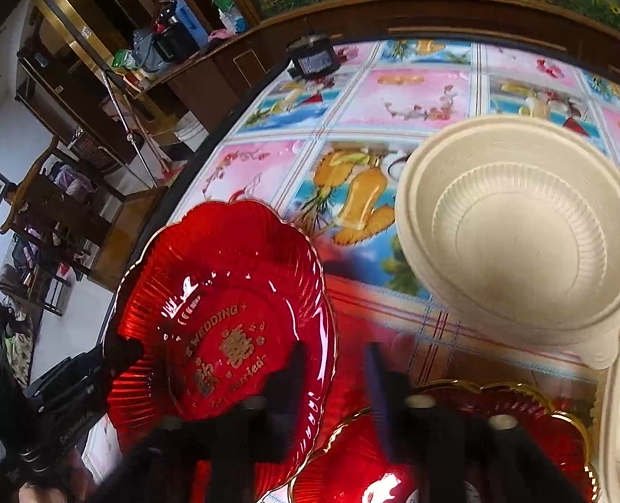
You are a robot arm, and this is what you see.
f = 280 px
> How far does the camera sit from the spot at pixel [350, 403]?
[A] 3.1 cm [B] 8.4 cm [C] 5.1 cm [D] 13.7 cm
[D] 13.7 cm
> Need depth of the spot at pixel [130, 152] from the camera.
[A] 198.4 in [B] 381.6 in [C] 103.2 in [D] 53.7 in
[C] 103.2 in
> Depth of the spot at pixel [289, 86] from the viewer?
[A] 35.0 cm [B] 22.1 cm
[A] 35.0 cm
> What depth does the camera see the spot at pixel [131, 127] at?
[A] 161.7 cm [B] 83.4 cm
[A] 161.7 cm
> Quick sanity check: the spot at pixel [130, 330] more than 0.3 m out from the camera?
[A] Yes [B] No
[B] No
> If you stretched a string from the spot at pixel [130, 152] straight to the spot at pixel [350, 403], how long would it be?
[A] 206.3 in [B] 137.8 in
[B] 137.8 in
